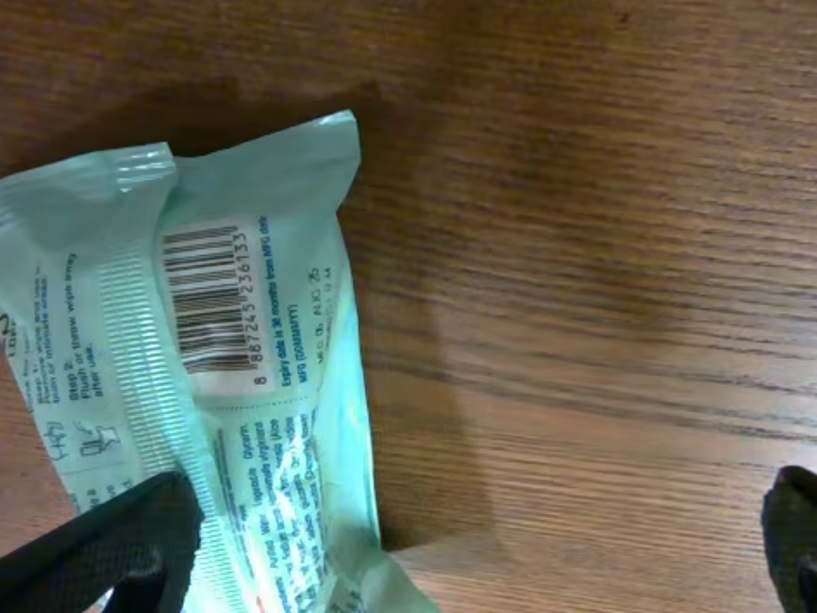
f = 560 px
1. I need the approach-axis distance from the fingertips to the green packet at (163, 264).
0.018 m.
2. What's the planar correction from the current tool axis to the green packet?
0.055 m to the left and 0.036 m up.
